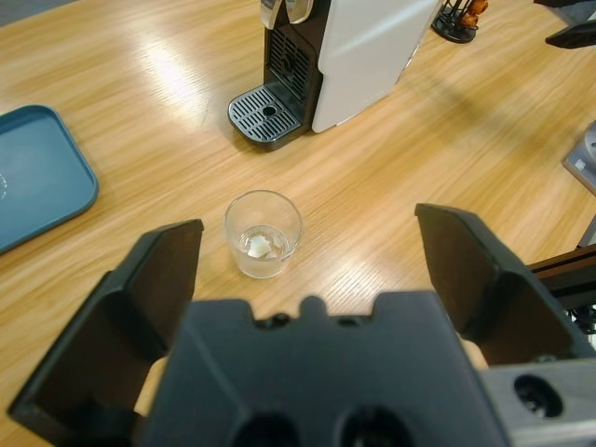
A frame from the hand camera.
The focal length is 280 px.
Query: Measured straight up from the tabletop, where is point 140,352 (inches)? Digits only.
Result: 8.6
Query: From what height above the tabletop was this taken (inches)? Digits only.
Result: 12.3
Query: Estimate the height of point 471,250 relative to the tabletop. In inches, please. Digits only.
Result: 9.6
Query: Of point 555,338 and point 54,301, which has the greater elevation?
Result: point 555,338
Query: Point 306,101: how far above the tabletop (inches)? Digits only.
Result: 2.3
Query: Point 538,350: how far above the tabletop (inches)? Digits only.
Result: 10.0
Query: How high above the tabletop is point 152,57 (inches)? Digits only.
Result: 0.0
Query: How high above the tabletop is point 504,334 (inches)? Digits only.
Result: 9.6
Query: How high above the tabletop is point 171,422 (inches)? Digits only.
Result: 10.3
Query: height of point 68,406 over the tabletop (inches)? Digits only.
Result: 9.5
